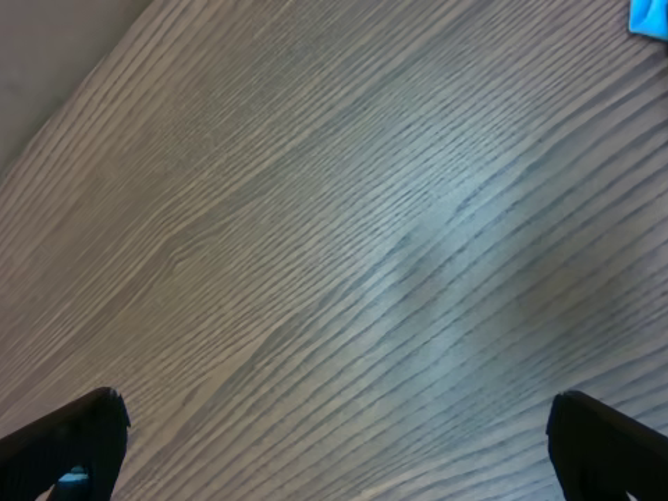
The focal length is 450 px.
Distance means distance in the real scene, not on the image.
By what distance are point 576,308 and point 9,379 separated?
45.9 centimetres

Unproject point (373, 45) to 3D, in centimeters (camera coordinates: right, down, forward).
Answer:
(2.5, -12.7, 27.9)

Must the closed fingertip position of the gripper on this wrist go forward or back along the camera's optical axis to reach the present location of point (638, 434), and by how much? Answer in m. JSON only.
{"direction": "back", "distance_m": 0.024}

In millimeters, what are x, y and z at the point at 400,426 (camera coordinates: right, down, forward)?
(41, 110, 282)

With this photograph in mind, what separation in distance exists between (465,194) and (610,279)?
3.51 inches

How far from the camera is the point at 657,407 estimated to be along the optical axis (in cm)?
23.4

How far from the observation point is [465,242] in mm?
264

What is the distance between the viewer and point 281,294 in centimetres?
30.6

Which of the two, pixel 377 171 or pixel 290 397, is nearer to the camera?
pixel 377 171

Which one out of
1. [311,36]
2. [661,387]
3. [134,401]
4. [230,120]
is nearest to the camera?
[661,387]

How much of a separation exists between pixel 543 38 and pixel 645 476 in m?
0.24

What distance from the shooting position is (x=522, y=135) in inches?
9.90

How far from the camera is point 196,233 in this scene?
328 millimetres

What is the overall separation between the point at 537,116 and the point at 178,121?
242 mm

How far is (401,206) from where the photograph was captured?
0.907 ft

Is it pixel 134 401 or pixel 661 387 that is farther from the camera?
pixel 134 401

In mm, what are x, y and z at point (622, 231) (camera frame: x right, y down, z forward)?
(153, -10, 236)

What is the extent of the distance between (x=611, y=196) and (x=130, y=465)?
15.23 inches

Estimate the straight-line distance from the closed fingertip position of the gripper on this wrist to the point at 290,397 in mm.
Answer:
224

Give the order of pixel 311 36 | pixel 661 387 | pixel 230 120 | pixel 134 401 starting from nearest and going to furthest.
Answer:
pixel 661 387
pixel 311 36
pixel 230 120
pixel 134 401

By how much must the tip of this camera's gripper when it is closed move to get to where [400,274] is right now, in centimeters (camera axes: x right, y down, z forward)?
(4.0, -1.9, 18.3)

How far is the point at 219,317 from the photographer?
1.062 ft

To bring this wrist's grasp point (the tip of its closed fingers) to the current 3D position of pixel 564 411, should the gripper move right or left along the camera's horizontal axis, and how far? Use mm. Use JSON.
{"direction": "right", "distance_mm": 46}

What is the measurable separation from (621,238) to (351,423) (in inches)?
7.58

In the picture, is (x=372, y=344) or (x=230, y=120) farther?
(x=230, y=120)

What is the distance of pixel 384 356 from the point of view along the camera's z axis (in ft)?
0.93

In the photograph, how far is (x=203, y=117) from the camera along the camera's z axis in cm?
32.2
